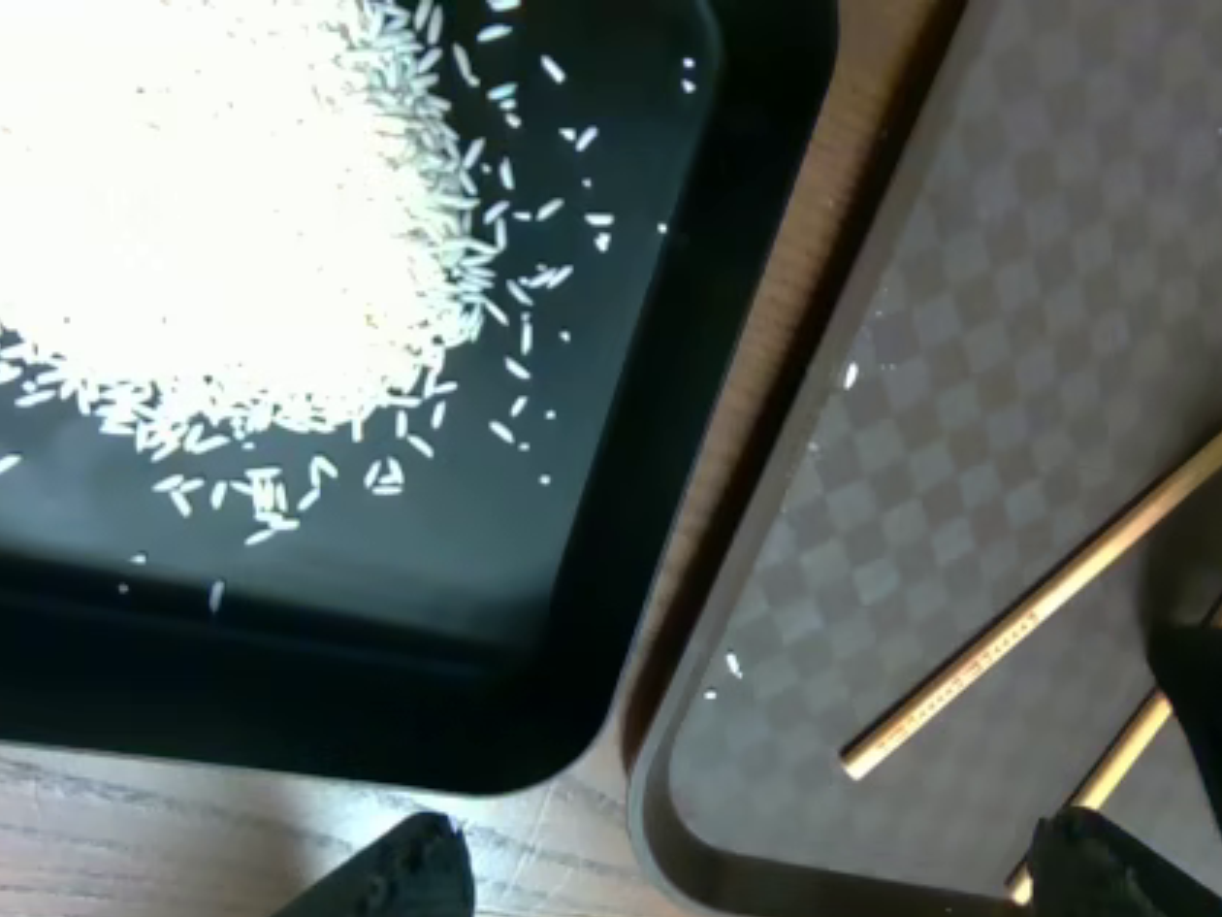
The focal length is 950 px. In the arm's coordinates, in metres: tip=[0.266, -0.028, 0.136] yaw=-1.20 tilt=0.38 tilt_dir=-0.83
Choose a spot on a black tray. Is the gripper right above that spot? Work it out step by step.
Black tray: pixel (402, 659)
Going straight down, the gripper lands at: (527, 480)
Error right in the picture ≈ -0.033 m
Error up in the picture ≈ -0.043 m
Picture right, in the arm's axes = (cos(yaw), sin(yaw)) = (cos(-1.20), sin(-1.20)) = (0.362, -0.932)
Picture up, in the arm's axes = (-sin(yaw), cos(yaw)) = (0.932, 0.362)
Move = error right × picture right + error up × picture up = -0.033 × (0.362, -0.932) + (-0.043) × (0.932, 0.362) = (-0.052, 0.015) m
Target = tip + move = (0.266, -0.028) + (-0.052, 0.015) = (0.214, -0.013) m
Length of the move = √((-0.052)² + 0.015²) = 0.054 m
Lined up (within 0.02 m)? 0.054 ≥ 0.02, so no
